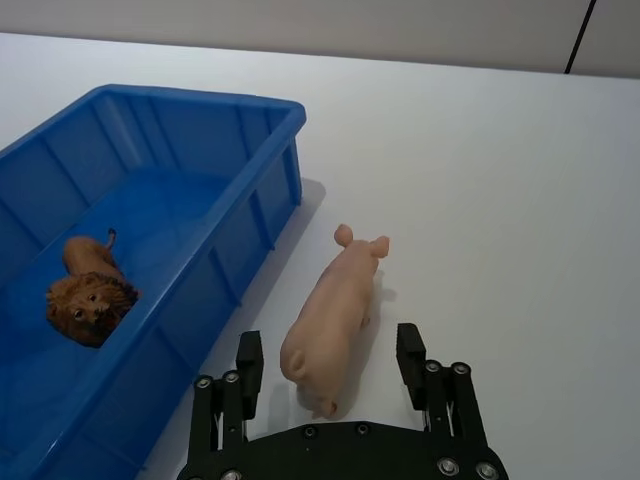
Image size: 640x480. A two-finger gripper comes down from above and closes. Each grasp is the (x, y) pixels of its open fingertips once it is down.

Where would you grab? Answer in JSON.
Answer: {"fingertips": [[297, 309], [385, 334]]}

